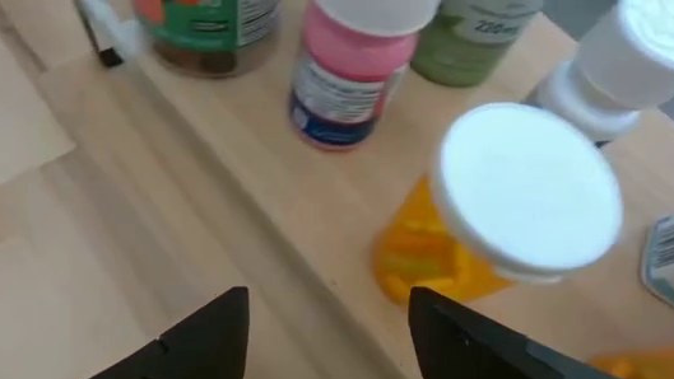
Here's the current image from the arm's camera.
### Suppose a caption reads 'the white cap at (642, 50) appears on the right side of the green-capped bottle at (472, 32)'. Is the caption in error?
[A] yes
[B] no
B

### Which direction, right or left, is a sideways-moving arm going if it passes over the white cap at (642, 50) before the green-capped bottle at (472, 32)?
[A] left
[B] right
A

